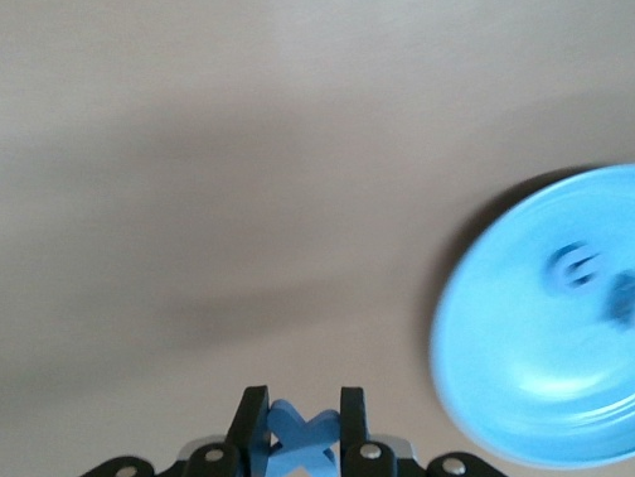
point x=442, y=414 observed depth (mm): 321
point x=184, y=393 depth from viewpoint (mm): 311
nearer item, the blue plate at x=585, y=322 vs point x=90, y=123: point x=90, y=123
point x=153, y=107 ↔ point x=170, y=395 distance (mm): 177
